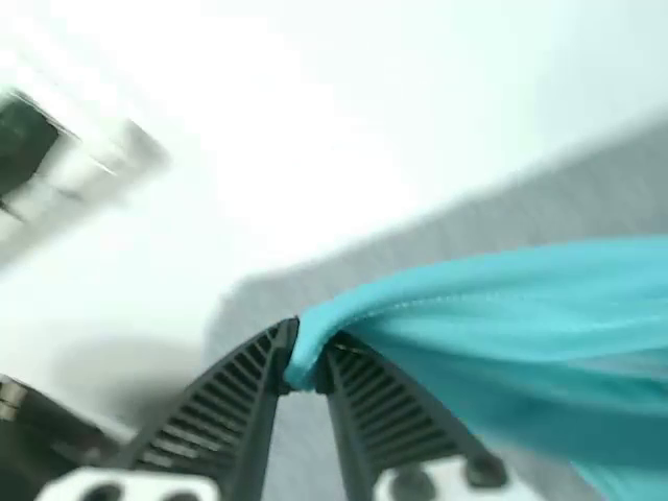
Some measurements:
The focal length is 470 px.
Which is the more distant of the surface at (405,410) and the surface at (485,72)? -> the surface at (485,72)
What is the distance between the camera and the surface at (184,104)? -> ~453 millimetres
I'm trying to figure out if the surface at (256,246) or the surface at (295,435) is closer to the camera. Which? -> the surface at (295,435)
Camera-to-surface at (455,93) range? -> ~463 millimetres
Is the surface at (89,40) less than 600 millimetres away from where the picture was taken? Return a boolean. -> true
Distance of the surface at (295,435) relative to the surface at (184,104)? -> ~326 millimetres
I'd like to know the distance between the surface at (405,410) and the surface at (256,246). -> ~505 millimetres
